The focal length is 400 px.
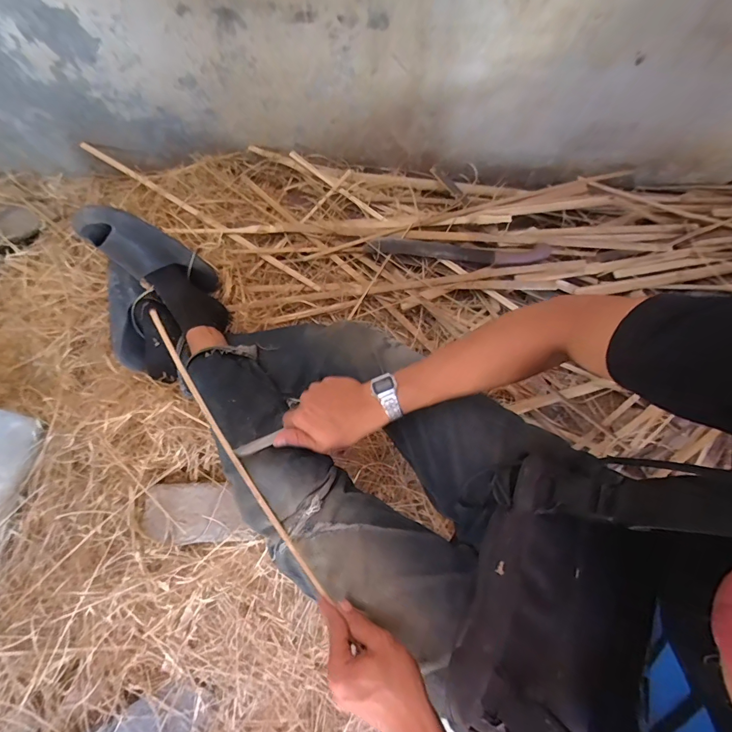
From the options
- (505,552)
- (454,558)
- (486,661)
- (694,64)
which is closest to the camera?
(486,661)

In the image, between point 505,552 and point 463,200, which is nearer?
point 505,552

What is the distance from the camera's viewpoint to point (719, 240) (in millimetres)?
978

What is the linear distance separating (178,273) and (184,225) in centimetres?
19.3

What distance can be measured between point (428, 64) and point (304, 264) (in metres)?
0.474

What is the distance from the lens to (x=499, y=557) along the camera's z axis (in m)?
0.367

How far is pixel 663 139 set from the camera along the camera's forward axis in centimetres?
91.8

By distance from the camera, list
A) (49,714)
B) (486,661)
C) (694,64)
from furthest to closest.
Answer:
(694,64) → (49,714) → (486,661)

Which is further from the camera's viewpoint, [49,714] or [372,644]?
[49,714]

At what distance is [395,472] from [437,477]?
252 mm

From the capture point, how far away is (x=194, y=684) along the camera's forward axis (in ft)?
2.270

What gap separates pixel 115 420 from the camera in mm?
781

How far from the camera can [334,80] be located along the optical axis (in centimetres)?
83.5

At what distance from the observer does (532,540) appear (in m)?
0.357

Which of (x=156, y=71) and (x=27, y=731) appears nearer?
(x=27, y=731)

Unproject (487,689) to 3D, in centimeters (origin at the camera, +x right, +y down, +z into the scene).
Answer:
(9.3, 24.8, 30.5)

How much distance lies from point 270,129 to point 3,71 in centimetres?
57.0

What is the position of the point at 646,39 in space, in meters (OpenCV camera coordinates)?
(0.516, -0.600, 0.731)

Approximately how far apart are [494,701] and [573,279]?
0.844m

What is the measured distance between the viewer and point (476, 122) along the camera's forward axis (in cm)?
89.2

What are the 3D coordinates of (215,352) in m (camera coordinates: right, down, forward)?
(-0.270, -0.024, 0.704)

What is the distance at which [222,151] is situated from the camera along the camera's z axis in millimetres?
1003

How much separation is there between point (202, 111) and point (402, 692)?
1132 mm
